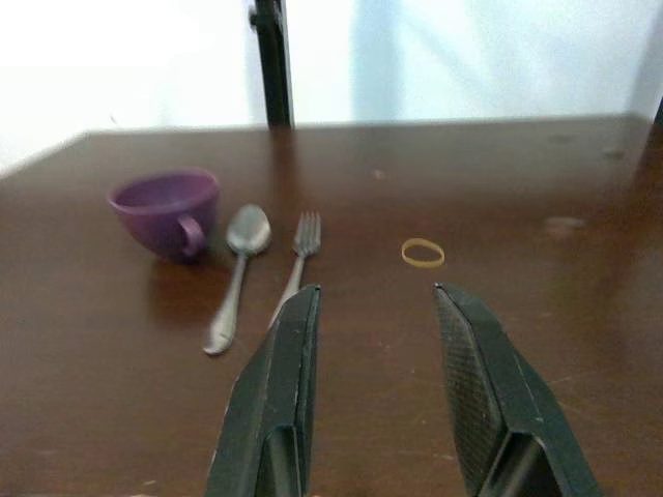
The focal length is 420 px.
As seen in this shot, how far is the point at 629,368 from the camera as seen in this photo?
0.878 feet

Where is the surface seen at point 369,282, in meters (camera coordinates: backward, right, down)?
(-0.350, 0.032, 0.034)

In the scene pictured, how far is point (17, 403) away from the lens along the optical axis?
263 mm

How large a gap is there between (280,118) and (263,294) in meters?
0.64

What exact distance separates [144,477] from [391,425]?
134mm

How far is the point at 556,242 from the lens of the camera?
0.39 meters

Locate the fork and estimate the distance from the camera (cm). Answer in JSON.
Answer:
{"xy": [308, 243], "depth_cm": 39.7}

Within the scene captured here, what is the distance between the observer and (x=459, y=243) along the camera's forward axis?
1.289ft

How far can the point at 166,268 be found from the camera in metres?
0.38

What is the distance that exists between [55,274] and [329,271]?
24.5 centimetres

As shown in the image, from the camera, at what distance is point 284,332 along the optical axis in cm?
8.1

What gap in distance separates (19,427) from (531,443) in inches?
11.53

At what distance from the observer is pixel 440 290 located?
10.0 cm

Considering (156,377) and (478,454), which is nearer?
(478,454)

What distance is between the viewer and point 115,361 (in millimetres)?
289

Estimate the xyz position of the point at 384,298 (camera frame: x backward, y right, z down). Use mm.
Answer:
(-332, 43, 45)

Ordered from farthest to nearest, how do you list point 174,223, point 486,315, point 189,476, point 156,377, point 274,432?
point 174,223 > point 156,377 > point 189,476 > point 486,315 > point 274,432

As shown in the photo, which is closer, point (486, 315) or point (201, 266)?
point (486, 315)
